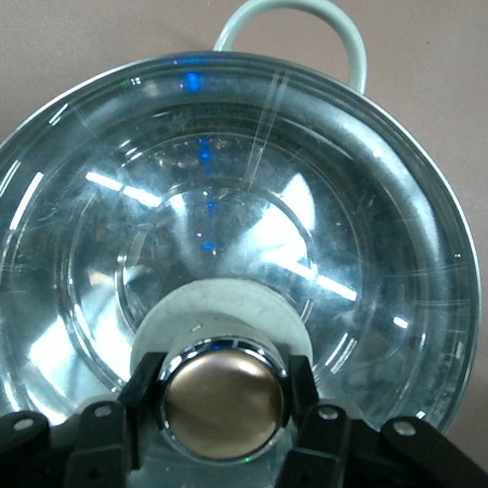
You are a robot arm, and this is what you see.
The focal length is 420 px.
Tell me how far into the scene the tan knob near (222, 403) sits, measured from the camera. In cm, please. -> 12.5 cm.
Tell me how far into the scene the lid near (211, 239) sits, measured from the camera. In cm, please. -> 20.7 cm.
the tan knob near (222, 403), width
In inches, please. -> 1.4 in.
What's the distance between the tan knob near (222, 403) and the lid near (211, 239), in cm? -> 9.6 cm.
